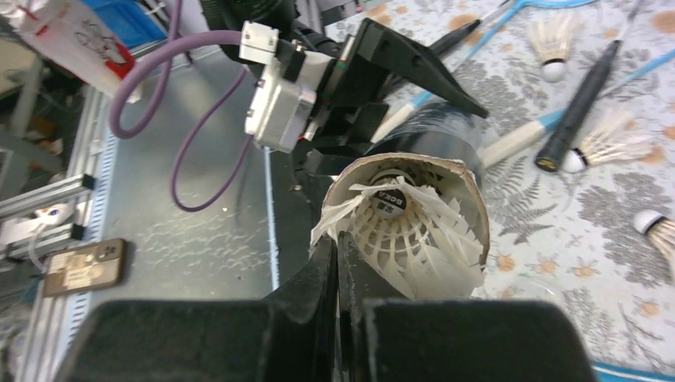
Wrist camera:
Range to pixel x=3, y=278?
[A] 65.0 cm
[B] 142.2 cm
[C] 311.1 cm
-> A
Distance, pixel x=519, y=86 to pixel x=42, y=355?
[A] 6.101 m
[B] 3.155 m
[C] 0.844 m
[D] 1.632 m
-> C
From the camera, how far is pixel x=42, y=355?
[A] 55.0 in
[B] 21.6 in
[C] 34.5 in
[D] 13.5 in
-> B
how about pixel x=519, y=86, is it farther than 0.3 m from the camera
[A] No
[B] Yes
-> B
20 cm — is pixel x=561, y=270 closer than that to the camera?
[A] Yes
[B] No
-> B
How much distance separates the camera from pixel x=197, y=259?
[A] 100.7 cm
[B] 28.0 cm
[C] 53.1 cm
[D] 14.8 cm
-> C
